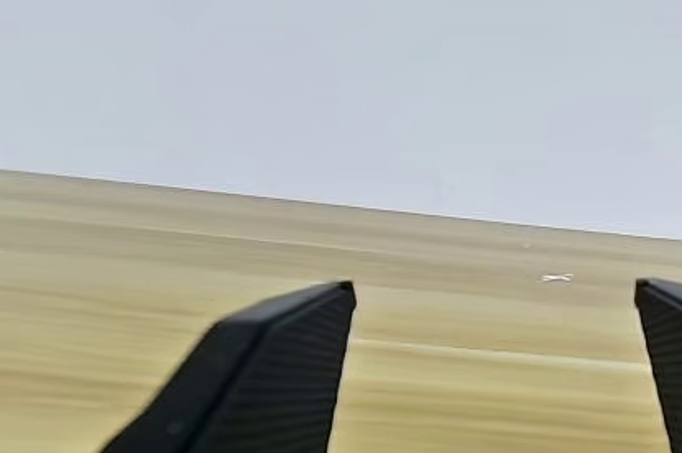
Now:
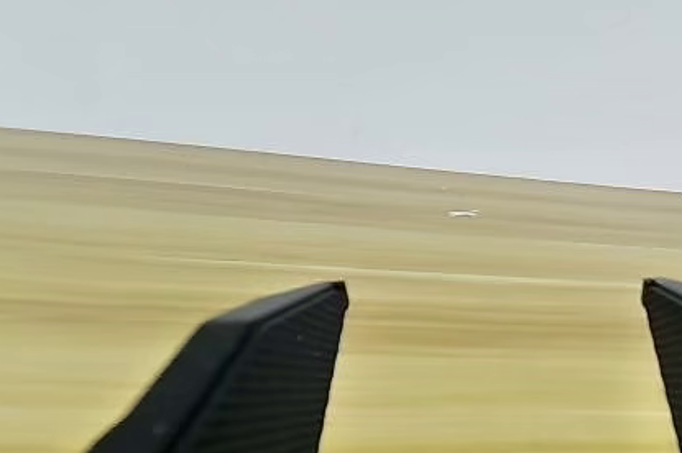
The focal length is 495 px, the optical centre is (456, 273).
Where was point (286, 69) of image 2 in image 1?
[426, 139]
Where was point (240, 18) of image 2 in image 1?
[387, 93]
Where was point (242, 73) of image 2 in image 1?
[384, 143]
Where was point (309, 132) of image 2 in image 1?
[442, 199]
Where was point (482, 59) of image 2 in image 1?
[628, 125]
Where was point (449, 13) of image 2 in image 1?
[595, 80]
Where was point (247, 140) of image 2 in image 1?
[382, 207]
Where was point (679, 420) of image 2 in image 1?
on the gripper
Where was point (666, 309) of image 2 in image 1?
on the gripper
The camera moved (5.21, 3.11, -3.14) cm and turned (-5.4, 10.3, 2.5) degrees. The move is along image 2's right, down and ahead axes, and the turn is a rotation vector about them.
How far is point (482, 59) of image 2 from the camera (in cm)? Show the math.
Match in image 1: (628, 125)
Lens distortion: small
With the camera's turn undone = (628, 125) rotated by (5.4, -10.3, -2.5) degrees = (530, 75)
Disparity in x = 530 - 482 = 48 px
Pixels from centre = 530 - 456 = 74 px
Depth = (focal length * move right - pixels from centre * move ahead) / disparity = (495 * 5.21 - 74 * (-3.14)) / 48 = (2578.95 - (-232.36)) / 48 = 2811.31 / 48 = 58.6 cm
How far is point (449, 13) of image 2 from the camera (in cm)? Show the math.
Match in image 1: (595, 80)
Lens distortion: small
With the camera's turn undone = (595, 80) rotated by (5.4, -10.3, -2.5) degrees = (497, 27)
Disparity in x = 497 - 449 = 48 px
Pixels from centre = 497 - 456 = 41 px
Depth = (focal length * move right - pixels from centre * move ahead) / disparity = (495 * 5.21 - 41 * (-3.14)) / 48 = (2578.95 - (-128.74)) / 48 = 2707.69 / 48 = 56.4 cm
